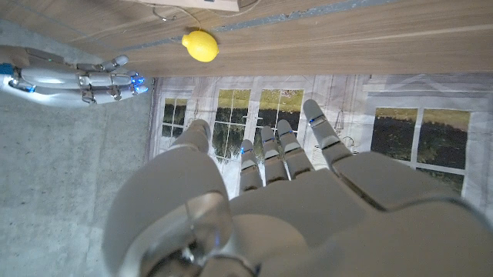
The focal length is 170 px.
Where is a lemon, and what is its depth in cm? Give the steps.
Location: (199, 42)
Edge pixels: (189, 54), (212, 37)
Span in the image = sqrt((212 - 189)**2 + (54 - 37)**2) = 29 px
Actual span ~ 6.8 cm
Distance = focal length * actual span / span in the image = 170 * 6.8 / 29 = 39.9 cm
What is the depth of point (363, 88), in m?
0.47
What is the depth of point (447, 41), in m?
0.30
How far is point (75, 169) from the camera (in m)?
0.76
